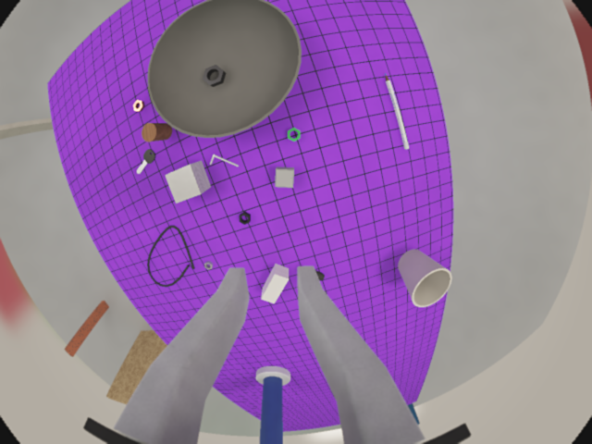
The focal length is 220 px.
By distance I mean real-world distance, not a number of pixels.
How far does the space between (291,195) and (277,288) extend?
0.471ft

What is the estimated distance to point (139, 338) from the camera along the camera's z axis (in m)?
1.373

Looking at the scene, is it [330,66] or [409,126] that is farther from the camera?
[409,126]

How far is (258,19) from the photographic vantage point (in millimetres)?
191

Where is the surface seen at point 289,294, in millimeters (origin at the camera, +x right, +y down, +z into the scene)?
(-11, 128, 375)

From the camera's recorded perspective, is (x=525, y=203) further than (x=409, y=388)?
Yes

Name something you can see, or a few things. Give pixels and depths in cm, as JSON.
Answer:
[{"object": "hex key", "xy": [223, 159], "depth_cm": 28.1}, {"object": "nut", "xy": [244, 221], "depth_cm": 31.4}, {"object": "block", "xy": [284, 177], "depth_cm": 27.4}, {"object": "bowl", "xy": [239, 50], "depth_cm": 22.3}, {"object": "cube", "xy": [188, 181], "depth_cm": 25.3}]

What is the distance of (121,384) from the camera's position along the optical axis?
0.906 m

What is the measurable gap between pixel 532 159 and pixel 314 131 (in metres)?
2.054

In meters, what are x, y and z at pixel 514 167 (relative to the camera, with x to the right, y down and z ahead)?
(1.617, -0.400, 1.013)

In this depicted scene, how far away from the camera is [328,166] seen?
0.293 m

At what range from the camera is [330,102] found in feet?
0.851

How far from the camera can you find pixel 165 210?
30.8 centimetres

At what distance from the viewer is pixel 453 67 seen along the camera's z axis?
0.793 meters

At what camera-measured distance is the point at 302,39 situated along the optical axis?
22.3 cm

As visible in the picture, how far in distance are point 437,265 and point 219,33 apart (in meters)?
0.455

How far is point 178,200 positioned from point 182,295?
8.48 inches

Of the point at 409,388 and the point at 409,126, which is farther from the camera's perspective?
the point at 409,388
